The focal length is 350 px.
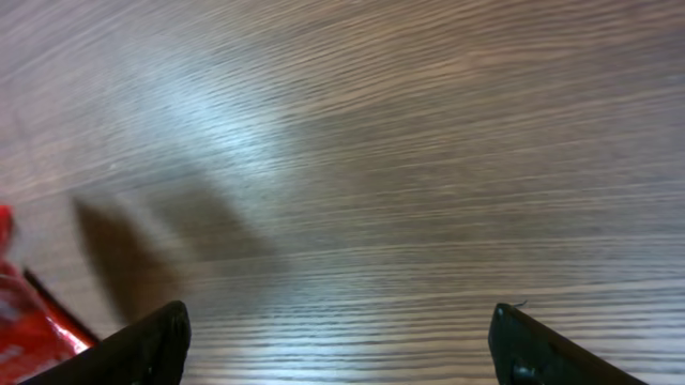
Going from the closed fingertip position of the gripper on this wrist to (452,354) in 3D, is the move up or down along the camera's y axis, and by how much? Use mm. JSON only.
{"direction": "down", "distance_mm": 64}

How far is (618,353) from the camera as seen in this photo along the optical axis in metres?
0.182

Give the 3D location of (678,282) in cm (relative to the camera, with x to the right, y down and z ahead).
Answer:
(16.6, 4.5, 16.9)

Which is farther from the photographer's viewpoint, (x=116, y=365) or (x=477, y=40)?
(x=477, y=40)

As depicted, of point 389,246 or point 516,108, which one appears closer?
point 516,108

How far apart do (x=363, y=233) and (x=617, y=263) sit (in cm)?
13.4

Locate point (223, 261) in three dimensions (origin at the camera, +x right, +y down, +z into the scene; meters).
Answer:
(-0.085, 0.051, 0.253)

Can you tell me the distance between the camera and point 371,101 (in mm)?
203

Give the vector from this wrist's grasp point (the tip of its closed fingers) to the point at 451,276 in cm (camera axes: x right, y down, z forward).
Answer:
(6.6, 1.5, 10.8)

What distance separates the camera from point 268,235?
0.238 meters

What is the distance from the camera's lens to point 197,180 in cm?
25.0

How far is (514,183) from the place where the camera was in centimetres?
18.5

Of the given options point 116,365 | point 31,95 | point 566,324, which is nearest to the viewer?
point 116,365

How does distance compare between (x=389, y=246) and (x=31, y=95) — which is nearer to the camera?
(x=389, y=246)

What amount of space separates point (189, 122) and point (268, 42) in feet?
0.264

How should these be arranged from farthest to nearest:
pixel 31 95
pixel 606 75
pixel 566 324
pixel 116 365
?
1. pixel 31 95
2. pixel 566 324
3. pixel 606 75
4. pixel 116 365

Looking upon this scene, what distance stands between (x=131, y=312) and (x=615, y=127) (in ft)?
1.183

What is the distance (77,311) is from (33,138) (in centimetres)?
15.9

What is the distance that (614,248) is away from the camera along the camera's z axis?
0.574 ft

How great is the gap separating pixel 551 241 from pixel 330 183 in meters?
0.128

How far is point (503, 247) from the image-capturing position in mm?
192

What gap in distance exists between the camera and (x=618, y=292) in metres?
0.177

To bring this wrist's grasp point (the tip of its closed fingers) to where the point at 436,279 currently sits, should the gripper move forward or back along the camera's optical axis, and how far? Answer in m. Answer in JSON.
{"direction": "forward", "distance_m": 0.111}

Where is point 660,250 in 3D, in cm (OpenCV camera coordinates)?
(15.8, 2.9, 16.9)

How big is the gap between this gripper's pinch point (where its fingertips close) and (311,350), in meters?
0.165

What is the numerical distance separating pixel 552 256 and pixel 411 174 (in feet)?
0.284

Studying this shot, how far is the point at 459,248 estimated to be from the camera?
0.199 meters
